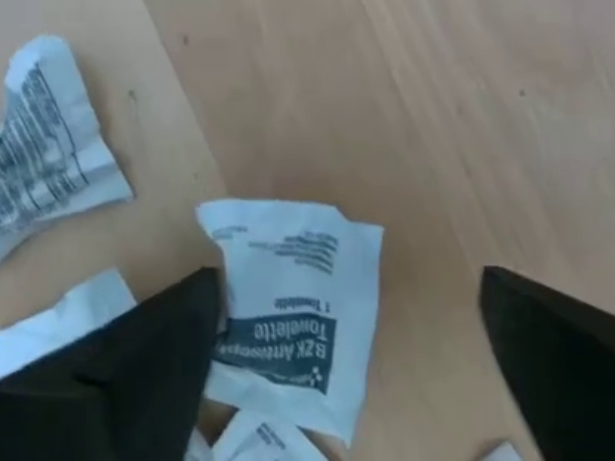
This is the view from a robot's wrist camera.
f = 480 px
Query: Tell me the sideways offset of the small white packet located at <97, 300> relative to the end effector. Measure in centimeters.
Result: left: 5.9 cm
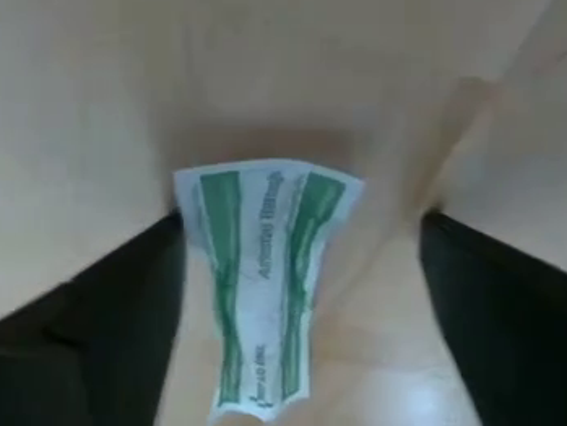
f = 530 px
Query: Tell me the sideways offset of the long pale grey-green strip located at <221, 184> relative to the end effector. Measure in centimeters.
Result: left: 1.5 cm
